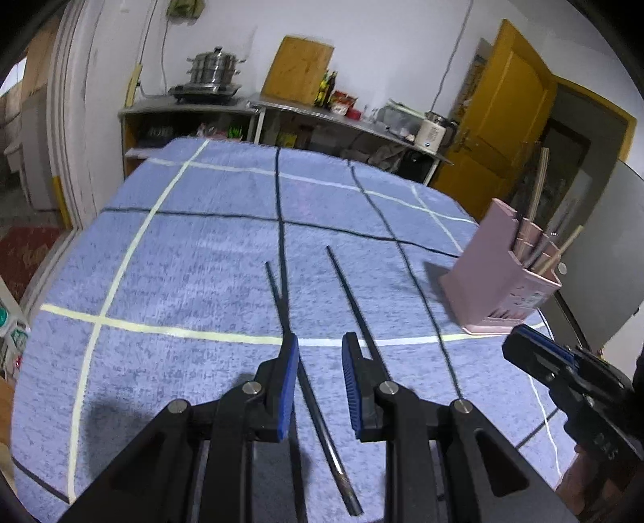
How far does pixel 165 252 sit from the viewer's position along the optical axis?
0.688 feet

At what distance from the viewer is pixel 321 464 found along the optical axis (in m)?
0.130

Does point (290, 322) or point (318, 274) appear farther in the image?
point (318, 274)

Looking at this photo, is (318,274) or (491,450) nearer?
(491,450)

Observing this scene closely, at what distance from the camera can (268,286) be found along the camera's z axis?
8.80 inches

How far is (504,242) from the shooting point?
0.208m

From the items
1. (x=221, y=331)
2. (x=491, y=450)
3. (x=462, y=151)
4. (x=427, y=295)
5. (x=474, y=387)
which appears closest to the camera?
(x=491, y=450)

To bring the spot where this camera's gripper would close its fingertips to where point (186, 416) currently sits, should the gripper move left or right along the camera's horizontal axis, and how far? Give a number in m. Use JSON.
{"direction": "left", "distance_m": 0.040}

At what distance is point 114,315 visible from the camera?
0.149 m

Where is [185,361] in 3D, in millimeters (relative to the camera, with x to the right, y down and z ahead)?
(-95, 61, 152)

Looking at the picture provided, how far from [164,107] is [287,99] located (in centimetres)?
72.4

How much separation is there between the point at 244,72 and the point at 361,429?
5.492 feet

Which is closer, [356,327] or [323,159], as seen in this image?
[356,327]

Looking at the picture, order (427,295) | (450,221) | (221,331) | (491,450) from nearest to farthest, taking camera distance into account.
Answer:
(491,450)
(221,331)
(427,295)
(450,221)

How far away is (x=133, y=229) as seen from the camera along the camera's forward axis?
216 millimetres

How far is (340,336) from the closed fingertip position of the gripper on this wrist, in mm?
81

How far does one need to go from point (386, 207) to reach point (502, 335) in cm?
28.6

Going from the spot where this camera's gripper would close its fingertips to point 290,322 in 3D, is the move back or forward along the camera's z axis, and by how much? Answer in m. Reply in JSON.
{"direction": "forward", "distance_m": 0.073}

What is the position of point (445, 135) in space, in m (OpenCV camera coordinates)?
(0.719, -0.798, 1.100)

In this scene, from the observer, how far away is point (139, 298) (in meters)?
0.169

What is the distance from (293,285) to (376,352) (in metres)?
0.098

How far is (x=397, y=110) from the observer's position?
3.880ft

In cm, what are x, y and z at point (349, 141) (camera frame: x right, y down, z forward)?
(20.3, -86.4, 141.5)

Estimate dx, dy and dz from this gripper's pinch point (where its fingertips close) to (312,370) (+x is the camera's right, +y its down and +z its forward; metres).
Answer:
(-0.004, 0.037, 0.049)

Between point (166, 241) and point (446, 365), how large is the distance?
311 mm

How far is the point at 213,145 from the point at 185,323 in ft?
1.346

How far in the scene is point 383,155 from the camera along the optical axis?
1446mm
